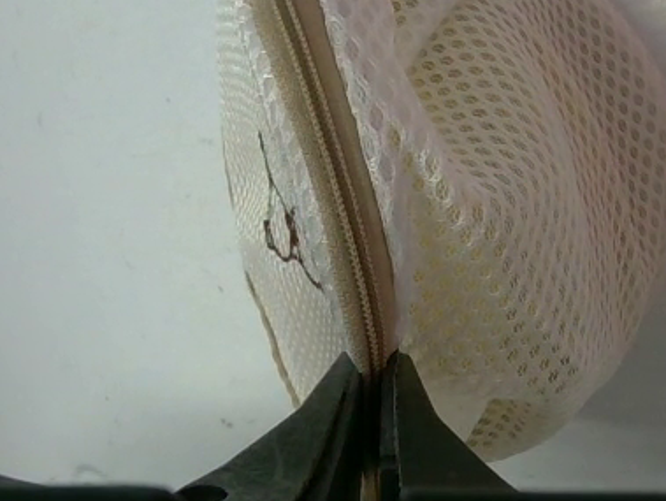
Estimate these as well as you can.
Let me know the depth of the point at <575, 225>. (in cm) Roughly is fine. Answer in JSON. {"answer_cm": 16}
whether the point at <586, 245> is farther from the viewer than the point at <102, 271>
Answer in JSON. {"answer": false}
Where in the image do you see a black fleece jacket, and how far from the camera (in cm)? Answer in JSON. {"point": null, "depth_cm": null}
